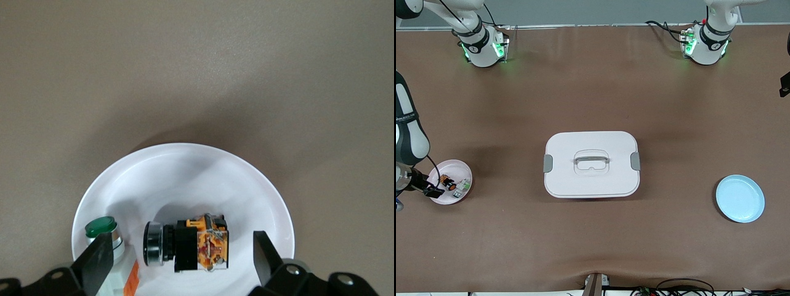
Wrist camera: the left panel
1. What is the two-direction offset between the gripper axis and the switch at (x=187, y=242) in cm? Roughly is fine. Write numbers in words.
Right: zero centimetres and down: two centimetres
